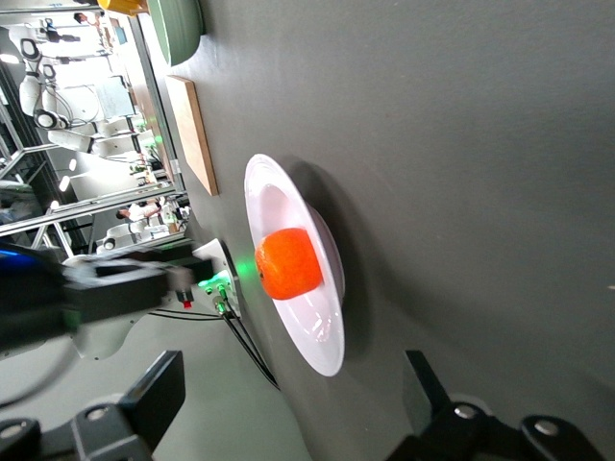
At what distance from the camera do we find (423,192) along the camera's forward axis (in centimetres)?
19.9

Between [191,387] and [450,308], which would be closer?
[450,308]

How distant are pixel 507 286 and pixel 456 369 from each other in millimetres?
75

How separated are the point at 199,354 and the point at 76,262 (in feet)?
2.338

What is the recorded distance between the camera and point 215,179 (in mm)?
791

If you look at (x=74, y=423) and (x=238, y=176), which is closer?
(x=74, y=423)

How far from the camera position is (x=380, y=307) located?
280 millimetres

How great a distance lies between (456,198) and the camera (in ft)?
0.583

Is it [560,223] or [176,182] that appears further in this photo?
[176,182]

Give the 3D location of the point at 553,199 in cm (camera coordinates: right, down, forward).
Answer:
(8.9, -1.2, 13.5)

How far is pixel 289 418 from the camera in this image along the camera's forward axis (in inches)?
30.65

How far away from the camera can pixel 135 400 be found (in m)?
0.116

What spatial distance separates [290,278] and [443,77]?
20.7 cm

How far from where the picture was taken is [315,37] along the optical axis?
0.254 meters

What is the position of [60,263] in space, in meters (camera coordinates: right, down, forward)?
(-0.195, 0.025, 0.287)

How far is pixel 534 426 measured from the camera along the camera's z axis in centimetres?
9.7

